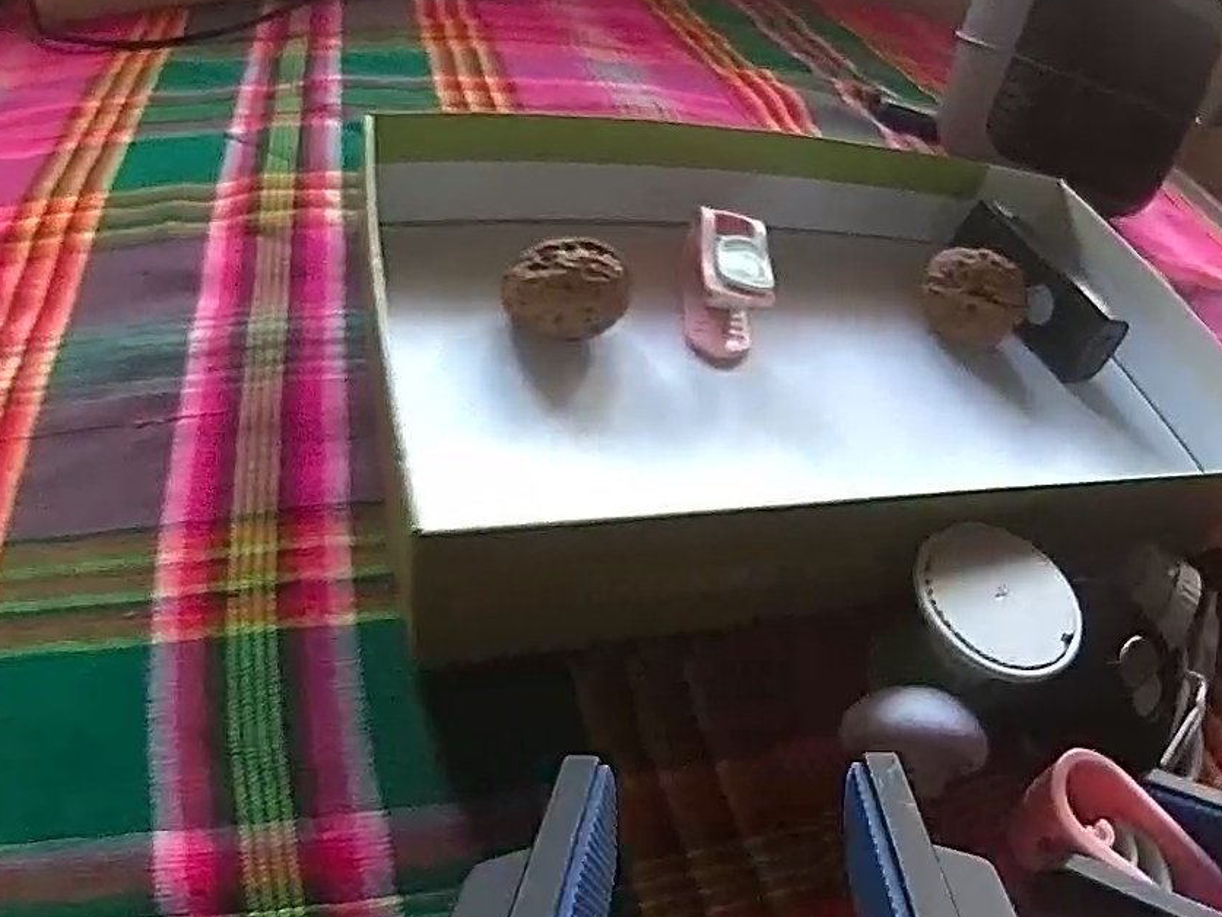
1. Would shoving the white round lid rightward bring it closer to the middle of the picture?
no
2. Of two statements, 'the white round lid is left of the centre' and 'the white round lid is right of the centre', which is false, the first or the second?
the first
